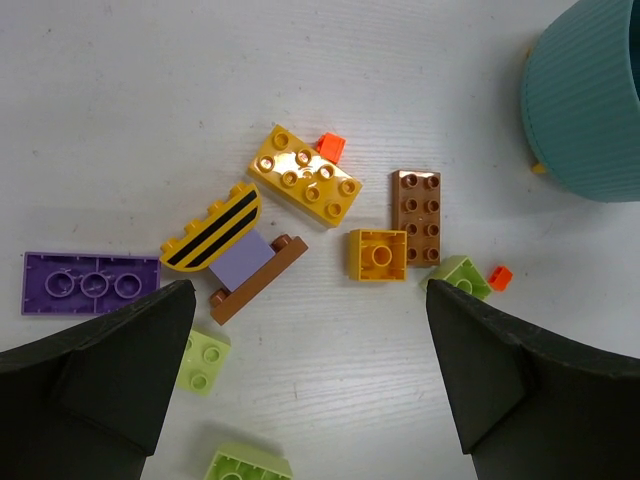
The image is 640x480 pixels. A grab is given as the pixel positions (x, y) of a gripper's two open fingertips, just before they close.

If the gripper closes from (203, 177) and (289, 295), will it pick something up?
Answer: Yes

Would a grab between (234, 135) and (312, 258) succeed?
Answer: No

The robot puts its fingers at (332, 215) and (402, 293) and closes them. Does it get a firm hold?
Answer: No

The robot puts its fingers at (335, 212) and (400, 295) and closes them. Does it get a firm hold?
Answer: No

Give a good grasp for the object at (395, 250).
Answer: [[315, 258], [423, 252]]

